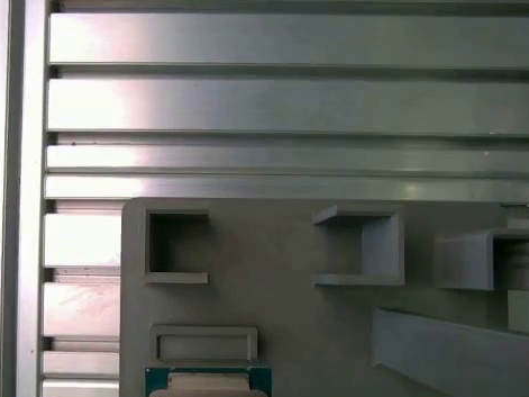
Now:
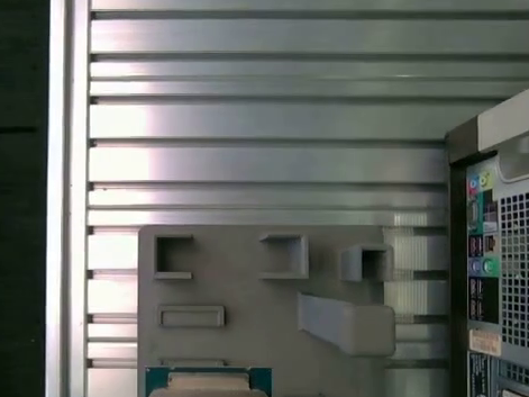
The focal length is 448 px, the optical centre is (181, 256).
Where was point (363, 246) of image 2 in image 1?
[495, 233]
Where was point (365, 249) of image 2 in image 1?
[499, 237]
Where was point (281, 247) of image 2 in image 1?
[350, 235]
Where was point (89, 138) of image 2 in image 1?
[48, 64]
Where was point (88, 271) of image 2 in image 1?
[45, 270]
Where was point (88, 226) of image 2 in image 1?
[46, 200]
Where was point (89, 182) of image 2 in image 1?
[48, 132]
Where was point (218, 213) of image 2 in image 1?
[248, 180]
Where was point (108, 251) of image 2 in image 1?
[76, 239]
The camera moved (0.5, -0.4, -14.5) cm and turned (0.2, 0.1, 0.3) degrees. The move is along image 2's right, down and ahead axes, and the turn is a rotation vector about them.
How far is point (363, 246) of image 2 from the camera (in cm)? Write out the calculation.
Same point in image 1: (495, 233)
Lens distortion: small
Corrected for the turn = (495, 233) rotated by (-0.2, -0.1, -0.3) degrees = (494, 233)
Shift in x = 494 − 363 = 131 px
Pixels from centre = 494 − 181 = 313 px
Depth = (focal length × move right − pixels from centre × move ahead) / shift = (448 × 0.5 − 313 × (-14.5)) / 131 = (224 − (-4538.5)) / 131 = 4762.5 / 131 = 36.4 cm
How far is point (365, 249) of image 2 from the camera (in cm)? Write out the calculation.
Same point in image 1: (499, 237)
Lens distortion: small
Corrected for the turn = (499, 237) rotated by (-0.2, -0.1, -0.3) degrees = (498, 237)
Shift in x = 498 − 365 = 133 px
Pixels from centre = 498 − 181 = 317 px
Depth = (focal length × move right − pixels from centre × move ahead) / shift = (448 × 0.5 − 317 × (-14.5)) / 133 = (224 − (-4596.5)) / 133 = 4820.5 / 133 = 36.2 cm
